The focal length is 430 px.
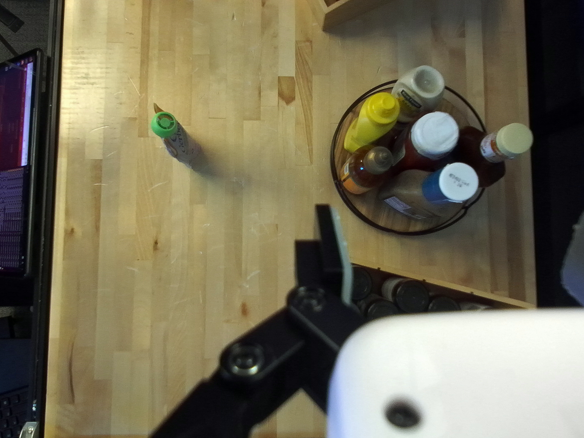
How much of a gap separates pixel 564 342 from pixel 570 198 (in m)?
0.900

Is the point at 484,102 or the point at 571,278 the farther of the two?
the point at 484,102

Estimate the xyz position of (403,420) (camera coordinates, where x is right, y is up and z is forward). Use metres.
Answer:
(0.019, -0.034, 0.072)

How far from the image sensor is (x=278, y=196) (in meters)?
0.682

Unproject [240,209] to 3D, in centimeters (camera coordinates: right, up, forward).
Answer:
(-8.2, 1.6, 67.9)

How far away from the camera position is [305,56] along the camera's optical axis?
2.290 feet

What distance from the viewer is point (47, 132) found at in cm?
67.1

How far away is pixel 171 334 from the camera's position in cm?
66.4

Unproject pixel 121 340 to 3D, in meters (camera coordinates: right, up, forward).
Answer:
(-0.266, -0.190, 0.661)

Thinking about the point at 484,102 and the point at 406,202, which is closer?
the point at 406,202

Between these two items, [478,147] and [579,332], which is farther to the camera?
[478,147]

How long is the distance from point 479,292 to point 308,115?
369 mm

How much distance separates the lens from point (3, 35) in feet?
5.031

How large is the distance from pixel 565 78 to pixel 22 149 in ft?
3.258

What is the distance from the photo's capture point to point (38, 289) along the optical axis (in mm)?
664

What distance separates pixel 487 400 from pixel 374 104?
48.9 centimetres

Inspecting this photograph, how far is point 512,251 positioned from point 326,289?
66.4 centimetres

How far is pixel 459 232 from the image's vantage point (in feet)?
2.254

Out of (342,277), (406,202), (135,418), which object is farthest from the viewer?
(135,418)

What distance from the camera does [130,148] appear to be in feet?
2.232

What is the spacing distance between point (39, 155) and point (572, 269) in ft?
2.382

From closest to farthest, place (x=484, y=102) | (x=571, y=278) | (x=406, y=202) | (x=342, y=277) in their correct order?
(x=342, y=277), (x=571, y=278), (x=406, y=202), (x=484, y=102)

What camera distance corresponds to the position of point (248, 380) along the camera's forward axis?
10.0 cm
